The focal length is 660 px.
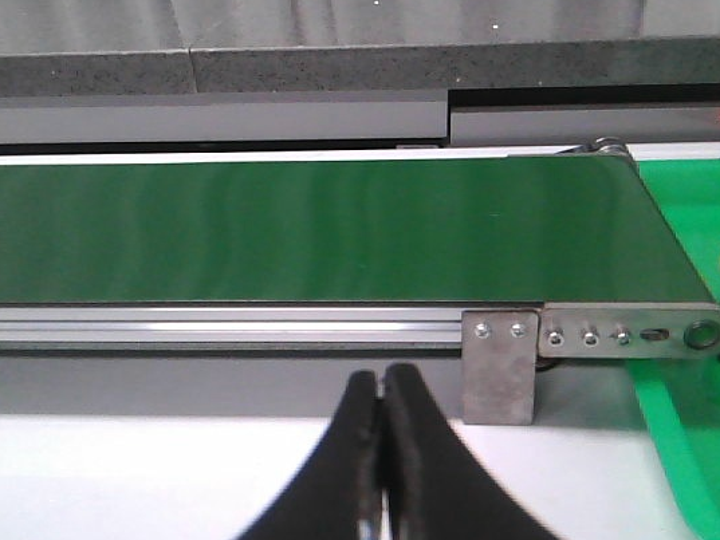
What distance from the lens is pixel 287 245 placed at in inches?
13.46

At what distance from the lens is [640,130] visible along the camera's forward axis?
1.892 ft

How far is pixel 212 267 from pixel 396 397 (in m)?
0.243

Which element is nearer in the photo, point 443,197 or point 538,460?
point 538,460

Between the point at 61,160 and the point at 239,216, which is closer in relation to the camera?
the point at 239,216

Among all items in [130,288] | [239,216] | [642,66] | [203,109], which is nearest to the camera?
[130,288]

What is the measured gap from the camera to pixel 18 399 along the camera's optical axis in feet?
1.184

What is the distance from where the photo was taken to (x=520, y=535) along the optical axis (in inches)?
2.65

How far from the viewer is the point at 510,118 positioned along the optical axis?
582 millimetres

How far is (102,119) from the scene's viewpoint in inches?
23.86

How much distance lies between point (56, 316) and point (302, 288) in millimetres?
113

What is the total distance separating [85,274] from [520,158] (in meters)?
0.260

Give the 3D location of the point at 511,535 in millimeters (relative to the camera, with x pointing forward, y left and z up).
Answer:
(67, -15, -26)

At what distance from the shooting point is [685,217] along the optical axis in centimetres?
46.3

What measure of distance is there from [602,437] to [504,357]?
6.5 cm

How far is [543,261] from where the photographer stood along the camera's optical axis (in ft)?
1.035

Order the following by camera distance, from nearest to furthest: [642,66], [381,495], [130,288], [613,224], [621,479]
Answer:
[381,495] → [621,479] → [130,288] → [613,224] → [642,66]

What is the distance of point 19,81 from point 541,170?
46.1 centimetres

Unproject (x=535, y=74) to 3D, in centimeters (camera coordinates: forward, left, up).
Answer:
(53.8, -14.6, 16.2)

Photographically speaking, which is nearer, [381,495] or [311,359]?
[381,495]

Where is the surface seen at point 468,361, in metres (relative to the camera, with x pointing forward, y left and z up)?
(0.304, -0.050, -0.042)

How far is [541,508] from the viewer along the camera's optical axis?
286 millimetres
